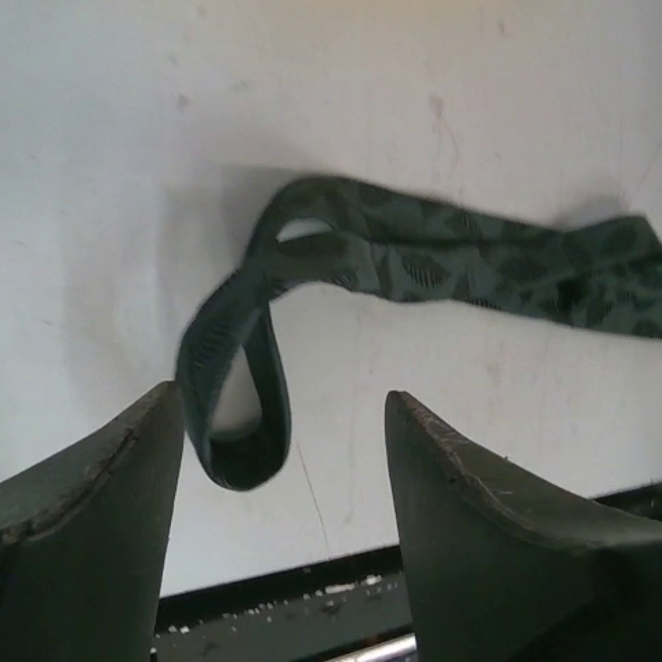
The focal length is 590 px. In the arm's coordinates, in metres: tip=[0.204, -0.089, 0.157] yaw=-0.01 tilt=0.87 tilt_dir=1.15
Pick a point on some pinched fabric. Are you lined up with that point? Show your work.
Pinched fabric: at (403, 248)
Spot straight below the gripper: (144, 339)
Gap right in the image ≈ 0.139 m
Gap up in the image ≈ 0.044 m
Image right, in the arm's axes = (cos(yaw), sin(yaw)) = (cos(-0.01), sin(-0.01)) = (1.000, -0.010)
Image up, in the arm's axes = (-sin(yaw), cos(yaw)) = (0.010, 1.000)
Move = gap right × image right + gap up × image up = 0.139 × (1.000, -0.010) + 0.044 × (0.010, 1.000) = (0.139, 0.043) m
New position = tip + move = (0.204, -0.089) + (0.139, 0.043) = (0.343, -0.046) m
Distance to move = √(0.139² + 0.043²) = 0.145 m
Lined up (within 0.02 m)? 0.145 ≥ 0.02, so no
